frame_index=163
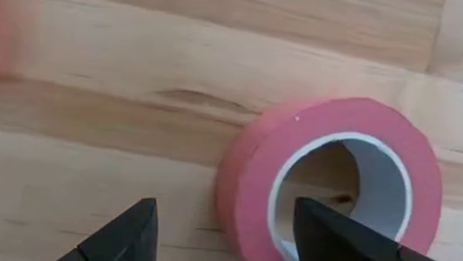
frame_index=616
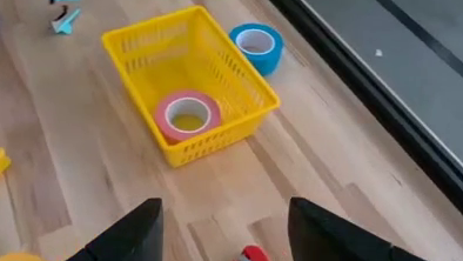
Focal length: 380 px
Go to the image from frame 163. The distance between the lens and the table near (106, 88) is 11 centimeters.
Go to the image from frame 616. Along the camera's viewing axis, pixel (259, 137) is 38 centimeters out.
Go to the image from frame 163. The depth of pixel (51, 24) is 11 centimeters.
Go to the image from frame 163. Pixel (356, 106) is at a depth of 11 centimeters.
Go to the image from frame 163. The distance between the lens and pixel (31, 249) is 11 centimeters.
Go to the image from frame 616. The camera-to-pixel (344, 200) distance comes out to 35 centimeters.
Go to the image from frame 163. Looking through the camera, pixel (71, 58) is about 11 centimeters away.
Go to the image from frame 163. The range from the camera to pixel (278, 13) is 13 centimeters.
